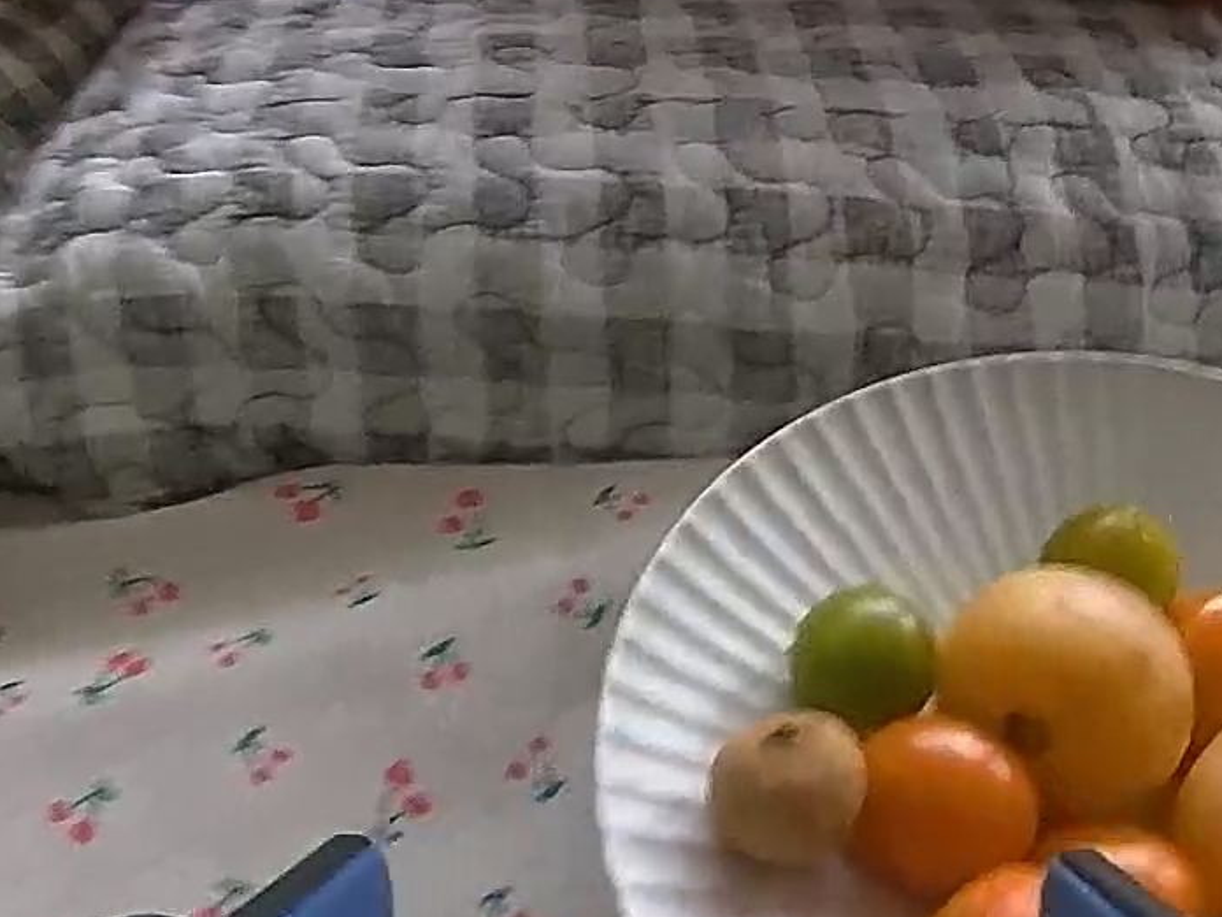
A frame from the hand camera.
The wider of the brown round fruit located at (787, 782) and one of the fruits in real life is one of the fruits.
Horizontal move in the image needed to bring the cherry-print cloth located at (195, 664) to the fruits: right.
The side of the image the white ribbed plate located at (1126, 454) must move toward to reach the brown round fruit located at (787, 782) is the left.
